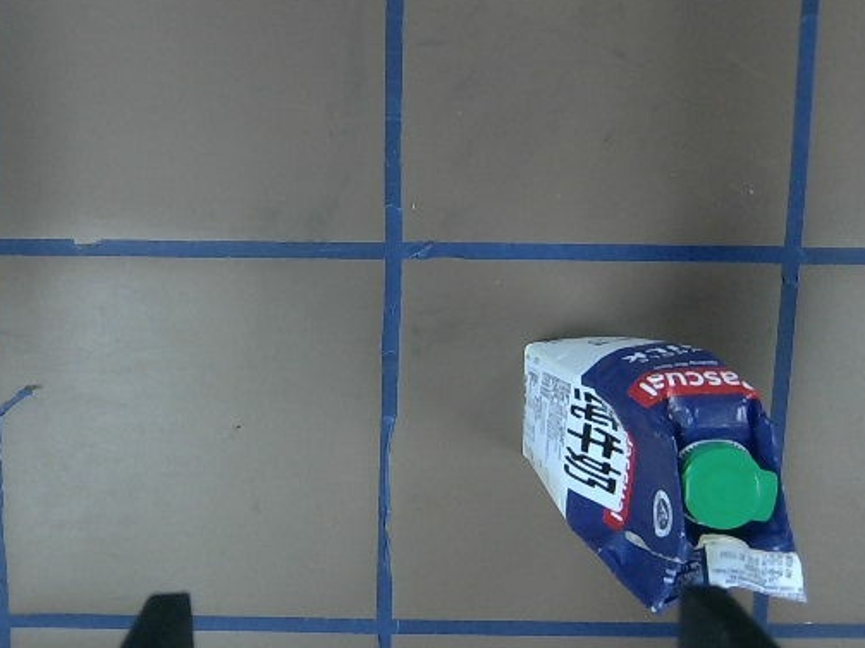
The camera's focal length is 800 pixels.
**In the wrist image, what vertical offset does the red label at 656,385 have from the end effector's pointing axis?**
up by 1.6 centimetres

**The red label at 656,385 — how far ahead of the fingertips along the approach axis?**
16.4 centimetres

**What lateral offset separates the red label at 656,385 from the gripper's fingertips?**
right by 10.2 centimetres

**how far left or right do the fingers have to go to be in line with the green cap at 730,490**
right by 12.2 centimetres

